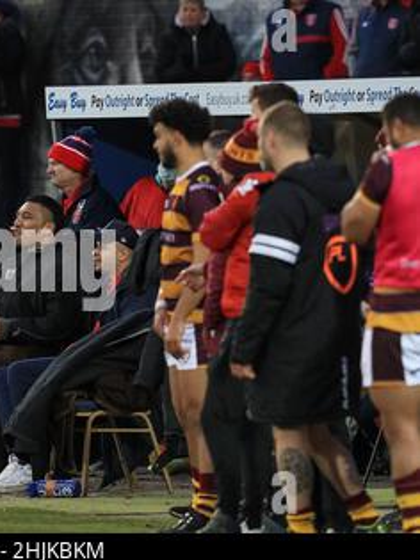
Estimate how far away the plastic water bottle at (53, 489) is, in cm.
1310.9
